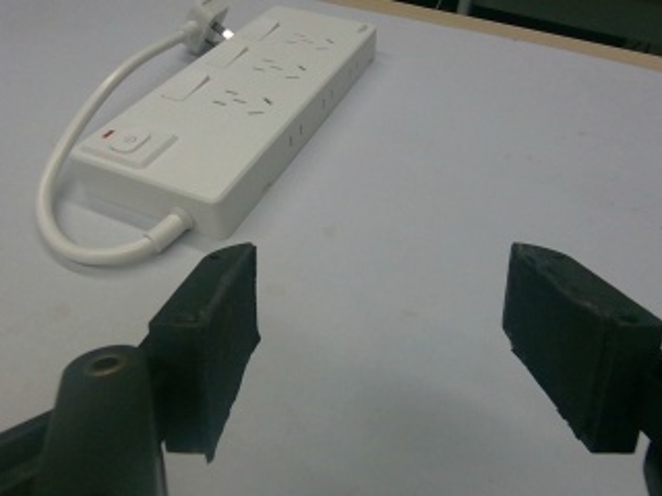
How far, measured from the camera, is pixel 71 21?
1.238 feet

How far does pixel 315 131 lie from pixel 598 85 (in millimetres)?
223

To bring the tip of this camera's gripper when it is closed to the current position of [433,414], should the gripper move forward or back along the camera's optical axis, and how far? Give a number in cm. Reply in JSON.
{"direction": "forward", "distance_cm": 5.0}

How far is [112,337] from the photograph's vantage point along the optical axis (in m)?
0.179

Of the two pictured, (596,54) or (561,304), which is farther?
(596,54)

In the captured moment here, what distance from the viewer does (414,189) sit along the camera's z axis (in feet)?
0.803

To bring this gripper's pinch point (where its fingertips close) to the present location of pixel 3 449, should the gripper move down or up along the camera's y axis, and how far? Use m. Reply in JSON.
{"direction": "down", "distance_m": 0.020}

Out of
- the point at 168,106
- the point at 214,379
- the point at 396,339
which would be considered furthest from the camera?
the point at 168,106

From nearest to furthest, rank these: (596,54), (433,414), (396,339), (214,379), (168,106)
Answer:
1. (214,379)
2. (433,414)
3. (396,339)
4. (168,106)
5. (596,54)

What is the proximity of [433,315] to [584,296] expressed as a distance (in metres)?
0.117

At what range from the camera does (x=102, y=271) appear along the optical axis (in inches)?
7.93

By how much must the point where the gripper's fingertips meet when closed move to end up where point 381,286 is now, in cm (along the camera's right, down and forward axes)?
(1.1, 1.1, 8.8)

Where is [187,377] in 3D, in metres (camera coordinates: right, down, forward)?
(-0.022, 0.020, 0.069)

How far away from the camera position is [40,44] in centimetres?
34.9

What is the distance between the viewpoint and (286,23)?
1.064ft

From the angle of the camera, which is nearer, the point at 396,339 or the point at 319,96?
the point at 396,339

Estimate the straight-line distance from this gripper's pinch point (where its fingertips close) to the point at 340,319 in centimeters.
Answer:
8.0

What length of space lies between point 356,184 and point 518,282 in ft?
0.523

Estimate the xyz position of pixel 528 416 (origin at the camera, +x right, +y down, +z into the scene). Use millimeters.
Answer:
(72, 62, 162)

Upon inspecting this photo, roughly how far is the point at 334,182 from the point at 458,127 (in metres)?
0.099

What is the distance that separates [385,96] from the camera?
1.017 feet

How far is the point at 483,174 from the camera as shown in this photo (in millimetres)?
256

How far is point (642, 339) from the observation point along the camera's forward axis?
67mm

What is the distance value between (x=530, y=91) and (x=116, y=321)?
0.999 feet

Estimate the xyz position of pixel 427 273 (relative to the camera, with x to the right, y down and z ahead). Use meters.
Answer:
(0.044, 0.012, 0.206)

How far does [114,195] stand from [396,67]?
0.223 metres

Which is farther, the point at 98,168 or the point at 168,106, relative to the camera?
the point at 168,106
